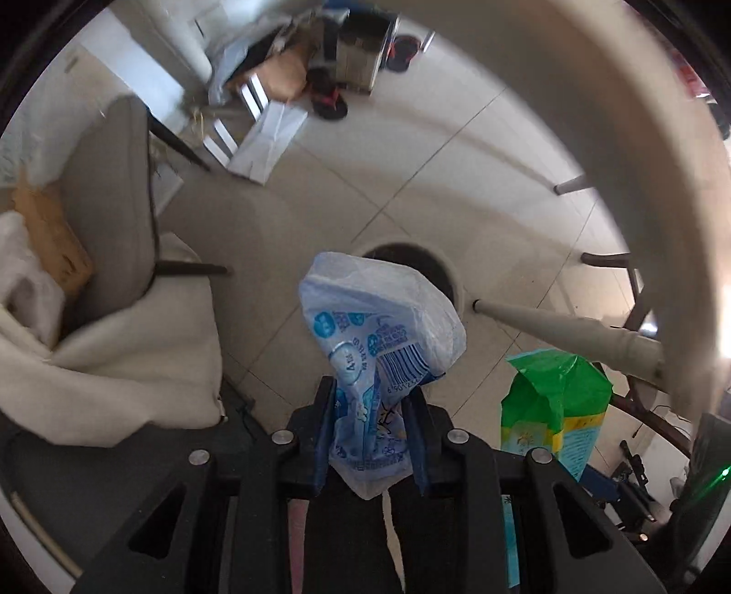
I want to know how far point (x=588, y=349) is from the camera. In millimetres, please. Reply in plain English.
Point (x=588, y=349) has a depth from the camera of 371 millimetres.
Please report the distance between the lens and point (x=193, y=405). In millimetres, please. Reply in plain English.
Point (x=193, y=405) appears at a camera distance of 472 millimetres.
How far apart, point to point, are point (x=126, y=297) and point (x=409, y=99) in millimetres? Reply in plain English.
Taking depth into account, point (x=126, y=297) and point (x=409, y=99) are 928 millimetres apart.
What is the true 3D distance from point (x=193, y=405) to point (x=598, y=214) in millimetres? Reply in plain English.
The distance of point (x=193, y=405) from point (x=598, y=214) is about 1499 millimetres.
